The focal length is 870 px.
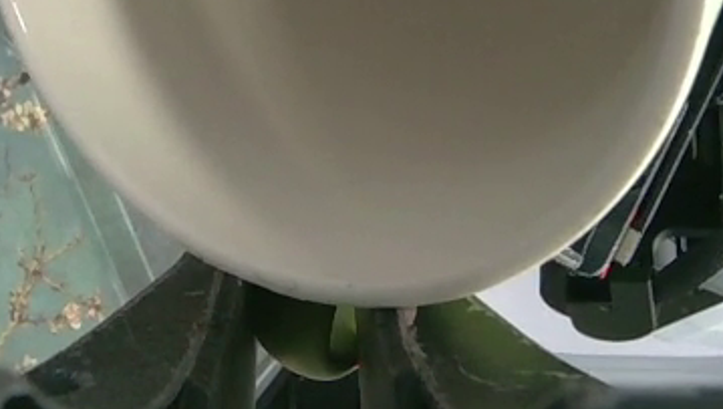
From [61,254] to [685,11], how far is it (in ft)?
1.435

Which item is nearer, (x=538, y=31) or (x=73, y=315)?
(x=538, y=31)

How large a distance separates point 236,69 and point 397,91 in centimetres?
2.1

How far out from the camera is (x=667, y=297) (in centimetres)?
35.0

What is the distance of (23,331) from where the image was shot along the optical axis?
1.438ft

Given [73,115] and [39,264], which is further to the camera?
[39,264]

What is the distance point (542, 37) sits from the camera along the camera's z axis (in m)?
0.110

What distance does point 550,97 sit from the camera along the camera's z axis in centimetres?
10.3

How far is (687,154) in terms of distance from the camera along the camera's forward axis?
11.91 inches

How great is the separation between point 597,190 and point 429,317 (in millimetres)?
22

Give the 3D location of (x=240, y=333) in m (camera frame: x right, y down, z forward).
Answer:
(-0.012, 0.013, 0.088)

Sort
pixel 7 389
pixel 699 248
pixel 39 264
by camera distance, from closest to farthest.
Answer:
pixel 7 389, pixel 699 248, pixel 39 264

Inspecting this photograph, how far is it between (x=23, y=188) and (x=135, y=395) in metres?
0.410

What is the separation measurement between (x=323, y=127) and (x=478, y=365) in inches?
1.70

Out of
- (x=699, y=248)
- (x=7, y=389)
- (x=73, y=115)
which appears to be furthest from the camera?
(x=699, y=248)

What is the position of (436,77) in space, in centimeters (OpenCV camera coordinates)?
(1.0, -1.7, 11.4)

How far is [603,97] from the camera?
0.309 ft

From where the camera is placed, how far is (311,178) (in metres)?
0.106

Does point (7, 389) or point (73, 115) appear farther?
point (73, 115)

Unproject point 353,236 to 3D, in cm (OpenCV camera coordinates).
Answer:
(-0.1, 0.3, 9.8)

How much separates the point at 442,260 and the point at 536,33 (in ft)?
0.122

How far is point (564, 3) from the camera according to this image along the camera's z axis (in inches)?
4.36

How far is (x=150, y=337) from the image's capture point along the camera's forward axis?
0.283ft
